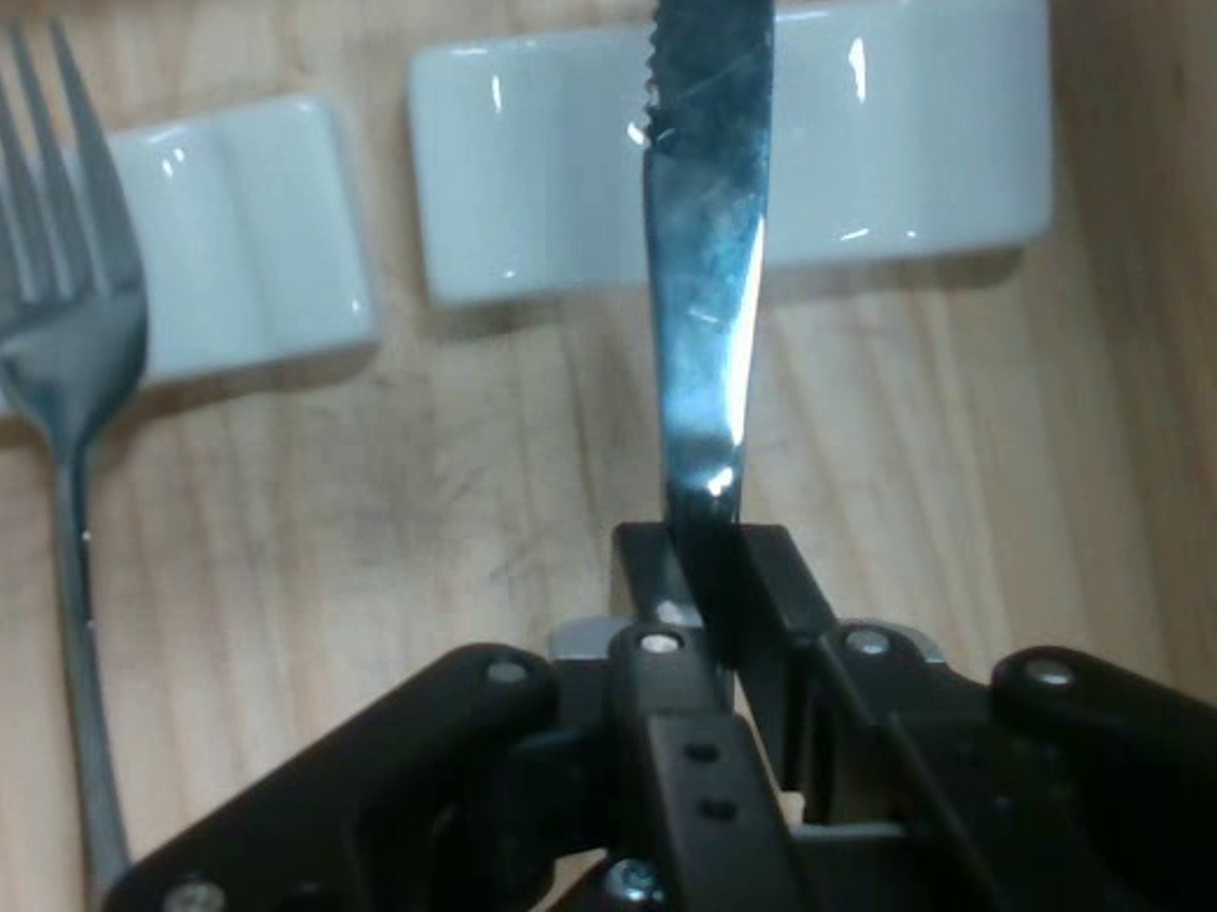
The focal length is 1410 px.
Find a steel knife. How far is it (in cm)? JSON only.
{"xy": [705, 236], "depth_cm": 17.6}
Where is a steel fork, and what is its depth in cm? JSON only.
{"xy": [52, 306], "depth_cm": 24.4}
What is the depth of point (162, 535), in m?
0.264
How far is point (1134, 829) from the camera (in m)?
0.124
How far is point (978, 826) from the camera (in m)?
0.100
